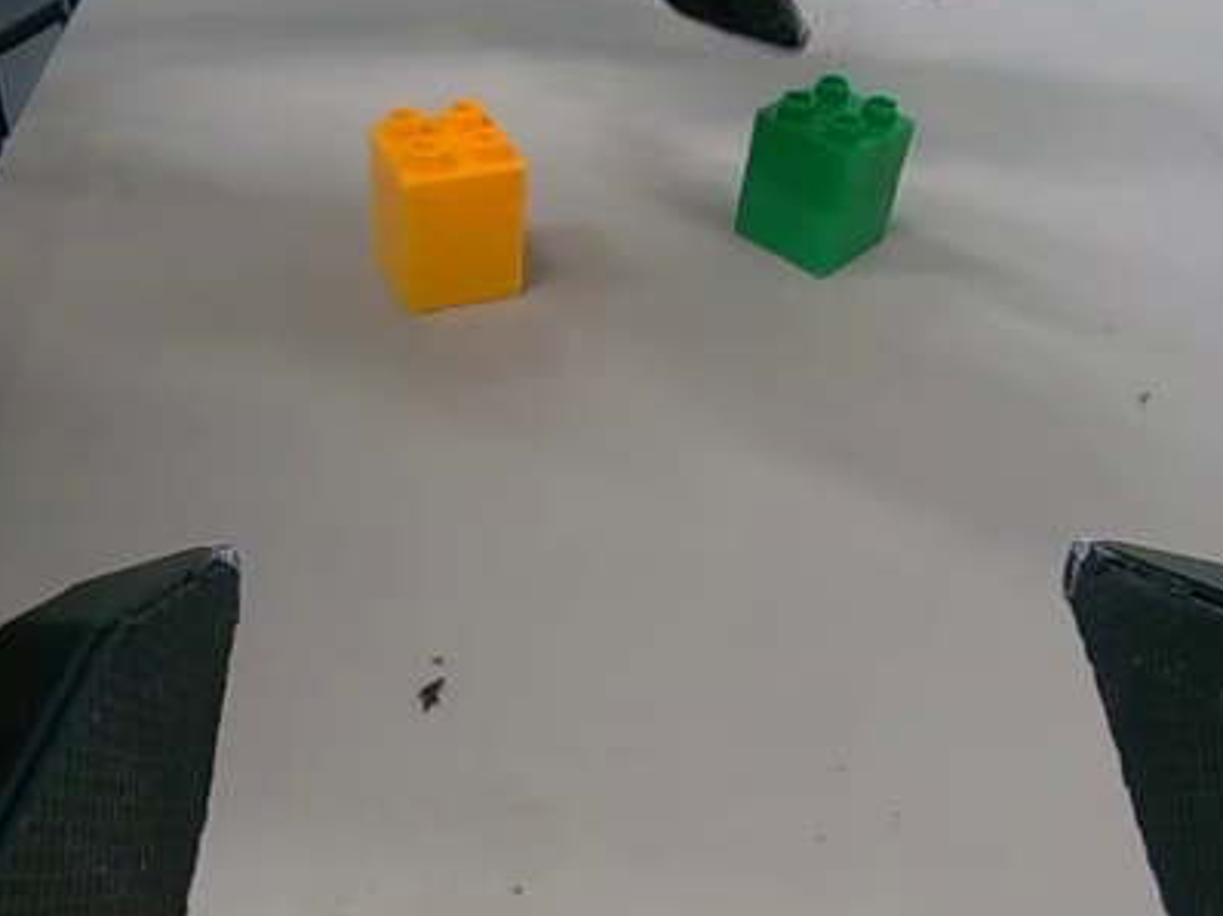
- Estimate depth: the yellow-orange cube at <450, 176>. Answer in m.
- The yellow-orange cube at <450, 176> sits 0.285 metres from the camera.
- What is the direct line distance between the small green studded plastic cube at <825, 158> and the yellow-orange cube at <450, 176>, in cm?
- The direct distance between the small green studded plastic cube at <825, 158> and the yellow-orange cube at <450, 176> works out to 10.1 centimetres.
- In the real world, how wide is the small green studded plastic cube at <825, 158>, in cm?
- To grasp the small green studded plastic cube at <825, 158>, the gripper must open about 4.2 centimetres.
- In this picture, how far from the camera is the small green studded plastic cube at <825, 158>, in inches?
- The small green studded plastic cube at <825, 158> is at a depth of 12.4 inches.
